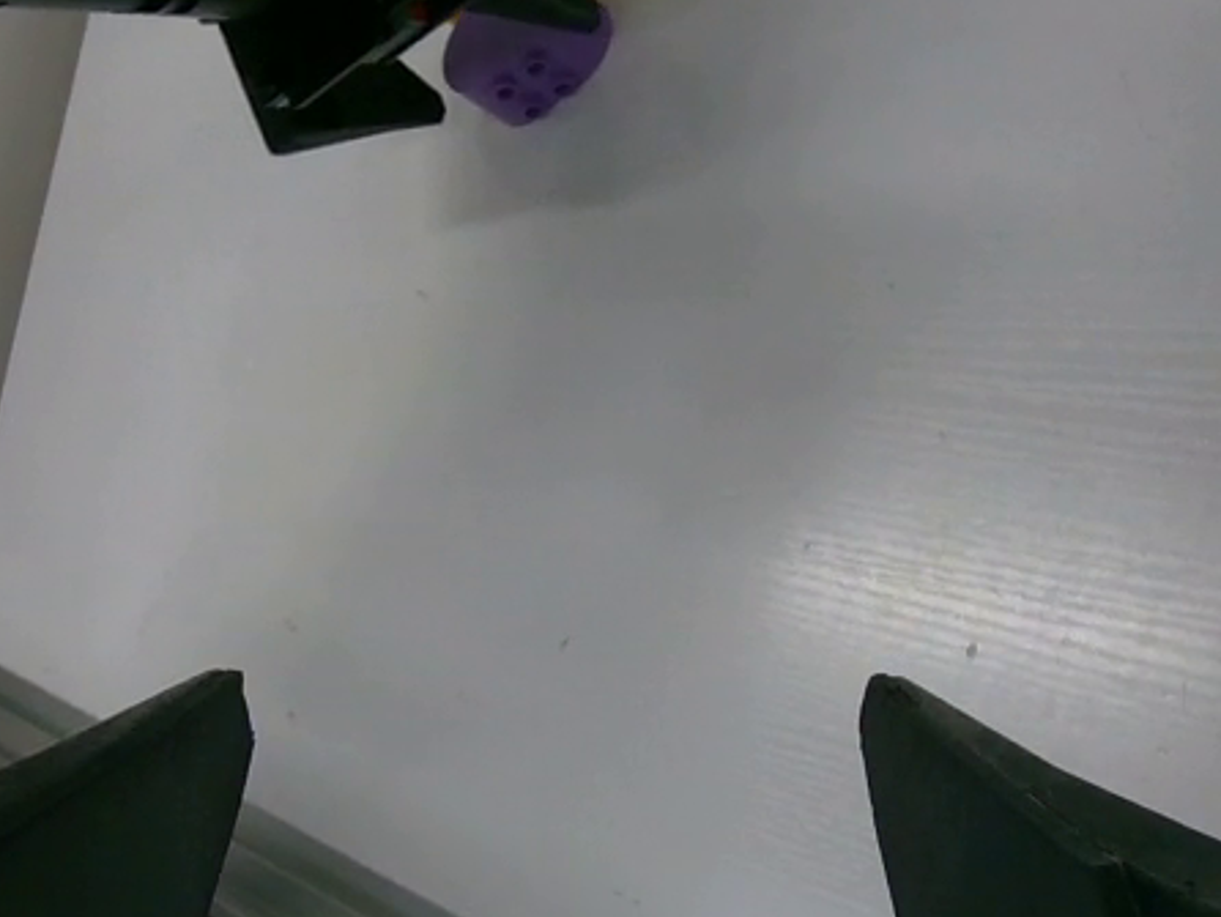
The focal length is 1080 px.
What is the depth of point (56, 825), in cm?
9.7
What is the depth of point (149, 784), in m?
0.12
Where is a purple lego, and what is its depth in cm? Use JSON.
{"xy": [510, 67], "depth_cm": 40.4}
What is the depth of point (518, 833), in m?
0.39
